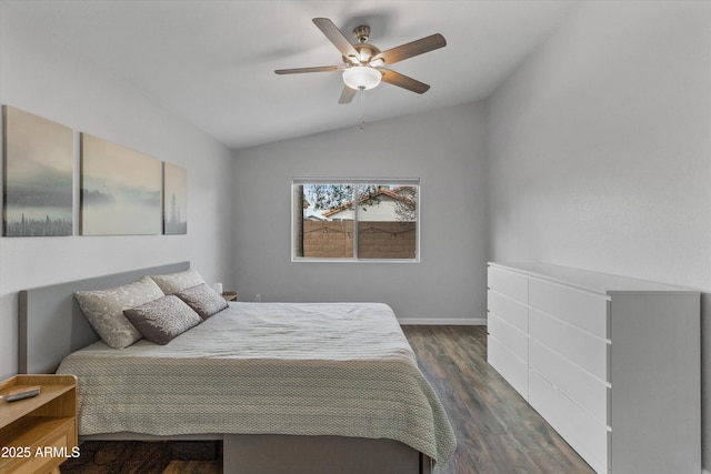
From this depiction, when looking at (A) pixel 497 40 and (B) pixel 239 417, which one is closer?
(B) pixel 239 417

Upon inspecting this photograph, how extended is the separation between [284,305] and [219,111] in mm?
1967

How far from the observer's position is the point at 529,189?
153 inches

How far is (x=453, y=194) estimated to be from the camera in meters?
5.14

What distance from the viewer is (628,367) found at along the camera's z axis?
6.36 feet

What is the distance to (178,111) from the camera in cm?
356

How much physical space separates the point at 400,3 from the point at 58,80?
2139mm

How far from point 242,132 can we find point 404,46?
2697mm

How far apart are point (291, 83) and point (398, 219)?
2528 millimetres

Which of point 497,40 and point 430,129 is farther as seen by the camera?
point 430,129

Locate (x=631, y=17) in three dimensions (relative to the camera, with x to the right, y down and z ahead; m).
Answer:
(1.74, -1.39, 2.42)

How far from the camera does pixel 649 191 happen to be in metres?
2.29

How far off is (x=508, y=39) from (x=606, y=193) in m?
1.64

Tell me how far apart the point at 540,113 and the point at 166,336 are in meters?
3.65

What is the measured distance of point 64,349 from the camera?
2.22 metres

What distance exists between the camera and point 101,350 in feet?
7.29

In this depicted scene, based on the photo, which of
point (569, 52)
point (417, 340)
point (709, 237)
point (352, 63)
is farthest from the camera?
point (417, 340)

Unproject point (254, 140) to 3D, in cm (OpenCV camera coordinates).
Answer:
(-128, -123, 491)

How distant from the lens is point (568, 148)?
317cm

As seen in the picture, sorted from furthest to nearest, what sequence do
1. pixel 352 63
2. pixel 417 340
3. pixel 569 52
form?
pixel 417 340 > pixel 569 52 > pixel 352 63

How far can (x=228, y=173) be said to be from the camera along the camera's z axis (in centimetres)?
503

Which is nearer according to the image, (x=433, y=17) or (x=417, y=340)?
(x=433, y=17)

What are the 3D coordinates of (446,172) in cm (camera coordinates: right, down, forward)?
(121, -86, 514)
